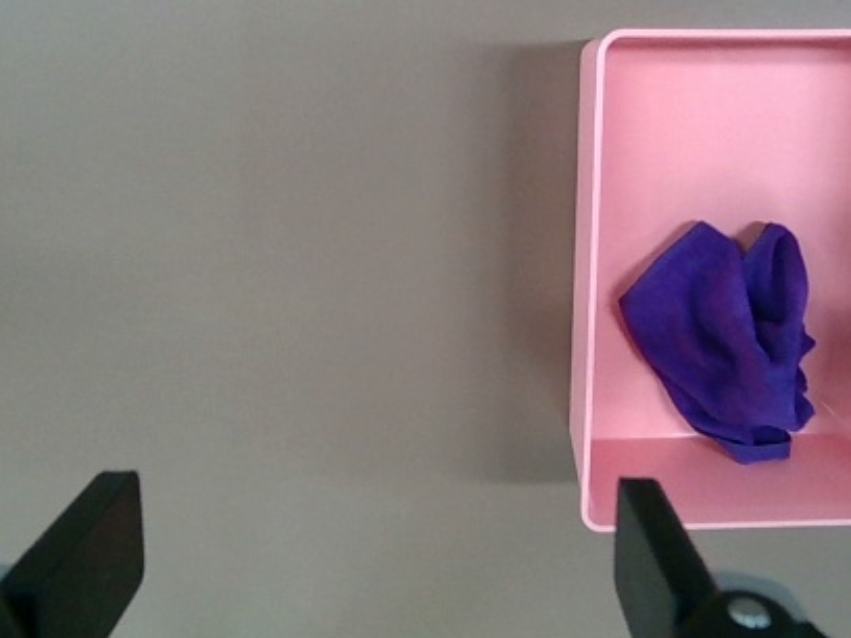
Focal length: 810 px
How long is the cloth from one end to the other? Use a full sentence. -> The physical length of the cloth comes to roughly 6.9 inches.
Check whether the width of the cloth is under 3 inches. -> Nope.
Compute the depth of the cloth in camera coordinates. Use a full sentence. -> The cloth sits 21.8 inches from the camera.
